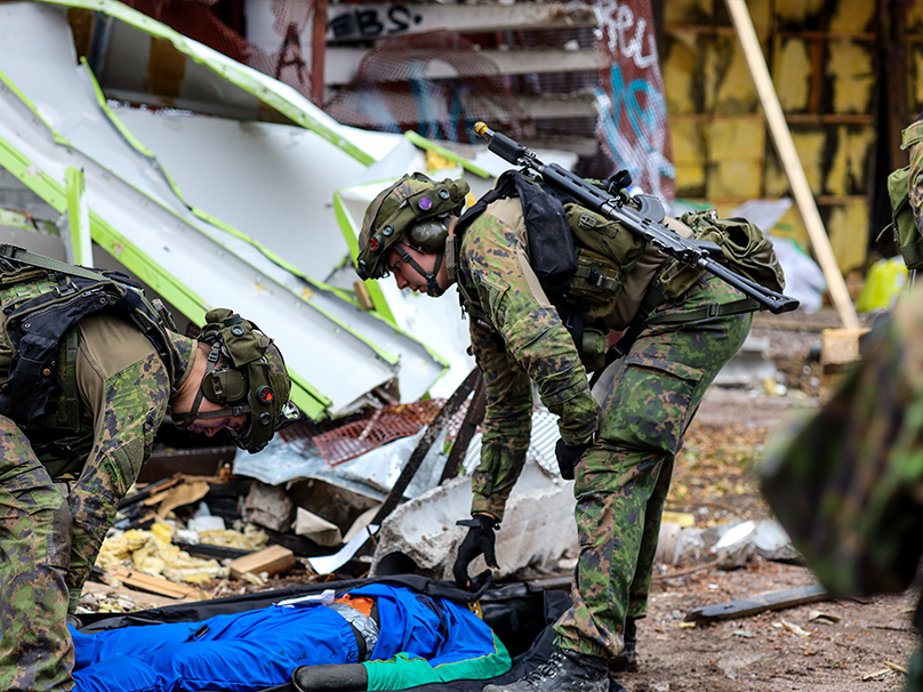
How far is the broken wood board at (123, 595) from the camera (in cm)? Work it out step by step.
Edges: (82, 589), (179, 603)
Actual size ≈ 40.1 cm
Apparent size = √((179 - 82)² + (603 - 589)²) = 98 px
Focal length ≈ 2030 px
Distance = focal length × actual size / apparent size = 2030 × 40.1 / 98 = 830.6 cm
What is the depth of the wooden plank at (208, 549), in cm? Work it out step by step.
Edges: (173, 542), (249, 553)
Actual size ≈ 36.6 cm
Apparent size = √((249 - 173)² + (553 - 542)²) = 77 px
Distance = focal length × actual size / apparent size = 2030 × 36.6 / 77 = 964.9 cm
